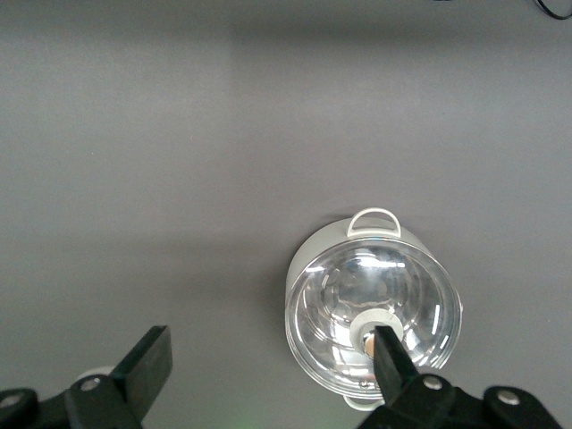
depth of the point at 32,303 about 24.9 inches
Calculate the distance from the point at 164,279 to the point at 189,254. about 2.7 inches
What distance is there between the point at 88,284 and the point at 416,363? about 22.4 inches
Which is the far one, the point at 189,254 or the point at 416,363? the point at 189,254
